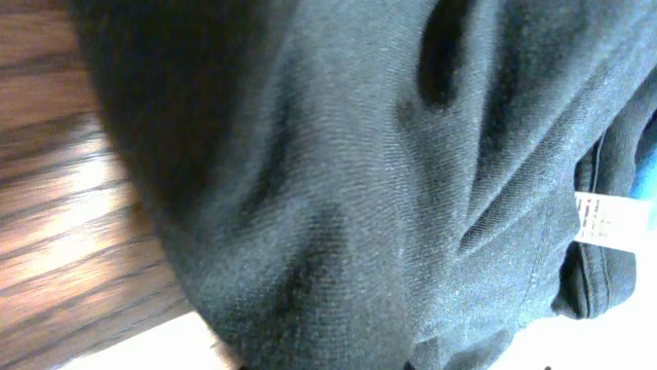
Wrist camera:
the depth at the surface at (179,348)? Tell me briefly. Somewhere near 0.087 m.
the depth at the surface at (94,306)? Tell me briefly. Somewhere near 0.070 m.
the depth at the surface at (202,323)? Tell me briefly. Somewhere near 0.089 m.
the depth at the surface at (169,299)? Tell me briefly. Somewhere near 0.081 m.
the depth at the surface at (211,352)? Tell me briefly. Somewhere near 0.094 m.
